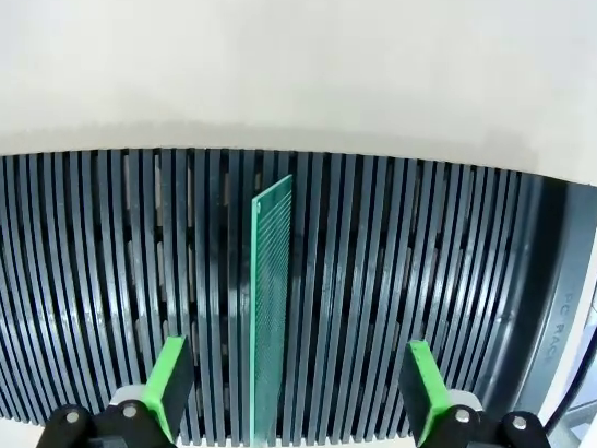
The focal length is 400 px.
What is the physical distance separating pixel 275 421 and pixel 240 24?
0.228 m

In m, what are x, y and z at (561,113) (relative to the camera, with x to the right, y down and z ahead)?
(0.177, -0.076, 0.215)

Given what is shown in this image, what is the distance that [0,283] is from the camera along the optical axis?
0.576 ft

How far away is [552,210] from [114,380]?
0.269 m

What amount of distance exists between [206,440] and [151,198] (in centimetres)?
15.4

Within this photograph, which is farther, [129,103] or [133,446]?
[129,103]

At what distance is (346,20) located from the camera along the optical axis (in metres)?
0.189

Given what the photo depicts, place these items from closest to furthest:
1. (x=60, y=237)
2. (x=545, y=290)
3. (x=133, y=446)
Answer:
(x=133, y=446)
(x=60, y=237)
(x=545, y=290)

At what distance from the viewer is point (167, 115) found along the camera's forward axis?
0.191 meters

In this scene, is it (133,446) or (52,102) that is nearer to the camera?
(133,446)

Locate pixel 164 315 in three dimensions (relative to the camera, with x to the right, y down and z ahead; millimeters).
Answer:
(-71, 48, 194)

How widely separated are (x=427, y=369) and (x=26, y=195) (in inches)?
7.82

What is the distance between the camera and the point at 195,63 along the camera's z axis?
0.611ft

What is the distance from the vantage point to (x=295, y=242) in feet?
0.623

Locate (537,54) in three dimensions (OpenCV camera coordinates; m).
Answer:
(0.154, -0.111, 0.203)

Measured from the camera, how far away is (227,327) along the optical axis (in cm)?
20.1

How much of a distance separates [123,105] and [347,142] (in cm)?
12.1

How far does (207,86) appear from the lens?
190 mm

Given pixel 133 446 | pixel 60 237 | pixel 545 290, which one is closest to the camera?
pixel 133 446

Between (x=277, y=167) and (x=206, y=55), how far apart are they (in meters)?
0.071

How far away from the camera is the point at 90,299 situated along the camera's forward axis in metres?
0.185

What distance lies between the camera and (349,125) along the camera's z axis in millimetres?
203
